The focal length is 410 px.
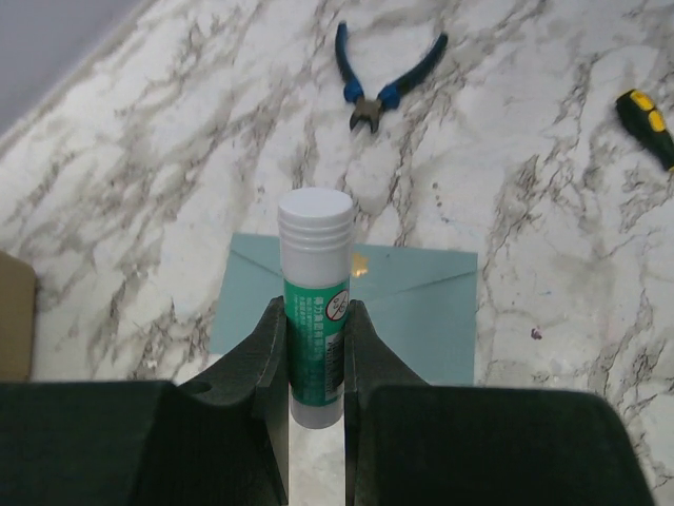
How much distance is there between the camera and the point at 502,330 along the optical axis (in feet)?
1.097

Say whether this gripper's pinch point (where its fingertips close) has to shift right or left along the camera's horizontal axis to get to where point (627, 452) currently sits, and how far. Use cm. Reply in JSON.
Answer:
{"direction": "right", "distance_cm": 3.0}

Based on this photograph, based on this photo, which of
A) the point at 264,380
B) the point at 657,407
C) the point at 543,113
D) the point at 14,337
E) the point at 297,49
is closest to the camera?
the point at 264,380

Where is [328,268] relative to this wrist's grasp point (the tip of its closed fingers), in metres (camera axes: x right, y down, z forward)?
(0.004, -0.016, -0.043)

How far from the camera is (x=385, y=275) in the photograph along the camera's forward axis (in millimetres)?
357

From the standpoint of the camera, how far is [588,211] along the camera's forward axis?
14.29 inches

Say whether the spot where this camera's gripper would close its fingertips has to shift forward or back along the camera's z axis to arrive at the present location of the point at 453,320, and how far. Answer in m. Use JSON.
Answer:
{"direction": "forward", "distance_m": 0.189}

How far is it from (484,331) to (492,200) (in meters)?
0.121

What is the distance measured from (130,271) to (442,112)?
1.124 feet

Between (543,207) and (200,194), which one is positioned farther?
(200,194)

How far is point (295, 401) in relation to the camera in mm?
39

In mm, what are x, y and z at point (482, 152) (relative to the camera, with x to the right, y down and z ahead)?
(137, -101, 395)

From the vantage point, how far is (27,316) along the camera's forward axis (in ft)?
1.192

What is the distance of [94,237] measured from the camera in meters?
0.405

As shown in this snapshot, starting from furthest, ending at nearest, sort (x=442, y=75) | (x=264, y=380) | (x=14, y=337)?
(x=442, y=75), (x=14, y=337), (x=264, y=380)

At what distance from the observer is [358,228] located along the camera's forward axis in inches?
14.93

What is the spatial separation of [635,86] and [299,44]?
35.3cm

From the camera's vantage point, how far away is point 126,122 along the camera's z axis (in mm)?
453

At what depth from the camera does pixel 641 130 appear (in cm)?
37.1

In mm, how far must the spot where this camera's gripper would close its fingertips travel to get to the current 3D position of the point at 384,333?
200

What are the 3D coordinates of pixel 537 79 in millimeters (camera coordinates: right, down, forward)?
(202, -183, 419)

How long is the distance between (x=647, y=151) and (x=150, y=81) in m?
0.523

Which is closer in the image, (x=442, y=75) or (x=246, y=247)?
(x=246, y=247)

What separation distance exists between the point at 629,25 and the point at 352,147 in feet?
1.059

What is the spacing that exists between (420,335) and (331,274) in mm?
246

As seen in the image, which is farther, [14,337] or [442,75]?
[442,75]

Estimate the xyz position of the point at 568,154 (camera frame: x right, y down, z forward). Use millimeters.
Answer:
(214, -97, 385)
